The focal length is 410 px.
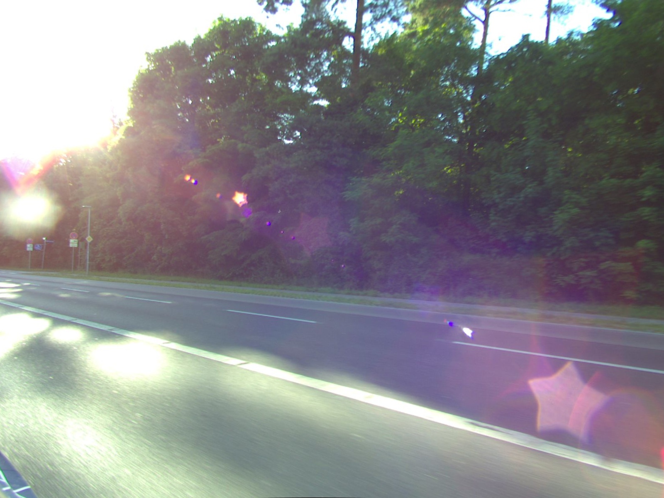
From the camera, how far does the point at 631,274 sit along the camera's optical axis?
12838 mm

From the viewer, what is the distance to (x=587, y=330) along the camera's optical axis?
799cm

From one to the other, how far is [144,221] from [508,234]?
2159 cm

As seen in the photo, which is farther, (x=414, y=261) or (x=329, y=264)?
(x=329, y=264)

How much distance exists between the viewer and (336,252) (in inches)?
792

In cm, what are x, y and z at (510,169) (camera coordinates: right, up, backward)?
(627, 273, -1481)

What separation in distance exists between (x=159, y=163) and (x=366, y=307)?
19386mm

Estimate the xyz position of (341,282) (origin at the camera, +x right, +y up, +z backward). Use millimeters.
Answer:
(453, -1597, -20130)

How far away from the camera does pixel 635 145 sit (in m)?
12.8

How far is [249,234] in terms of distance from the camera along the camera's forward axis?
75.1ft

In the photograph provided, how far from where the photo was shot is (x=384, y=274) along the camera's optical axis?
1701 centimetres

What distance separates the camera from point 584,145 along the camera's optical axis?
598 inches

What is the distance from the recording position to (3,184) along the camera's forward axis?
52.5 m

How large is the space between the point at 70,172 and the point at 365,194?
4045 centimetres

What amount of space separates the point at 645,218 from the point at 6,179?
68.5 metres

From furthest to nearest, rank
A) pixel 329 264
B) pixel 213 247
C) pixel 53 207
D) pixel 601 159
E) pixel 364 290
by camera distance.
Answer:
1. pixel 53 207
2. pixel 213 247
3. pixel 329 264
4. pixel 364 290
5. pixel 601 159

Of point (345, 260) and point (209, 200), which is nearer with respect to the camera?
point (345, 260)

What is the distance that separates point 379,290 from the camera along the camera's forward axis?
18.2 metres

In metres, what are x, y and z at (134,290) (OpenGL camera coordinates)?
(-8.43, -1.71, -17.33)

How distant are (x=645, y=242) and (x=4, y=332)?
16131 millimetres

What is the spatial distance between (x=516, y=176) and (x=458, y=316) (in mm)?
6933

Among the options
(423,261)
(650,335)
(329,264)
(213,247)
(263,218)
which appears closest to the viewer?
(650,335)

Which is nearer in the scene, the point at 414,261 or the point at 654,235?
the point at 654,235
